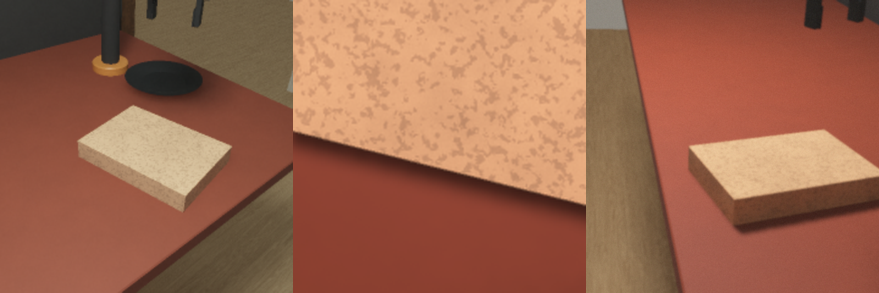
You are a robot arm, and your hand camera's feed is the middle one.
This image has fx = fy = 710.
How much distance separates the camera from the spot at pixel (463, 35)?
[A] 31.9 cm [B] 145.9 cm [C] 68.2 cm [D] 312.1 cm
A

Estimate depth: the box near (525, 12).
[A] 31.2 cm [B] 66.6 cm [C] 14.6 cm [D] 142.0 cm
A

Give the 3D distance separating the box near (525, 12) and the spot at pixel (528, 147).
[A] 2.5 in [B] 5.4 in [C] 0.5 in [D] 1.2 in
A

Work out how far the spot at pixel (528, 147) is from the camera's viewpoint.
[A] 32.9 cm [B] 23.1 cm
A

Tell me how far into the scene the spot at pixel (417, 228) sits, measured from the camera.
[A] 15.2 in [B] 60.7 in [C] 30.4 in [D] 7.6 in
A

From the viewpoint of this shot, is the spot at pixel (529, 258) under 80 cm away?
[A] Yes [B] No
A

